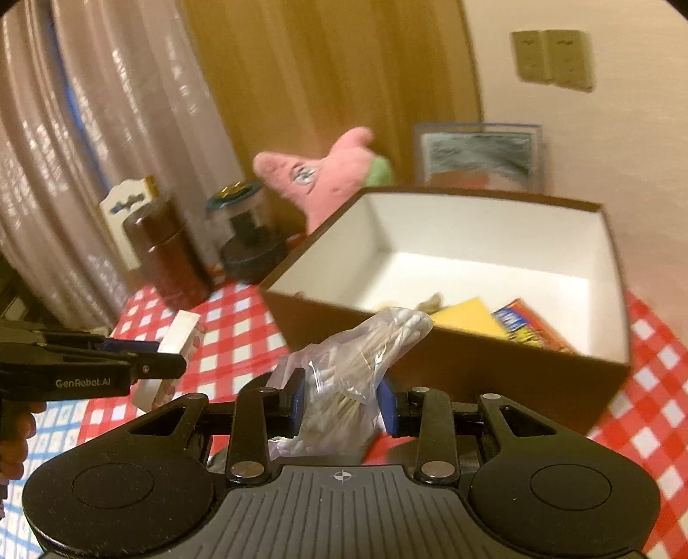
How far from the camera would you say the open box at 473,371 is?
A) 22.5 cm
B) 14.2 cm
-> A
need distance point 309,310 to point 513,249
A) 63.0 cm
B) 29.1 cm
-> B
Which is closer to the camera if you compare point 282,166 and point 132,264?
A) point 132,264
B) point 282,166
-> B
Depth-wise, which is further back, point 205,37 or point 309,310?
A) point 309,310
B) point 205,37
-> B
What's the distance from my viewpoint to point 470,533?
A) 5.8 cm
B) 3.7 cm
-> B
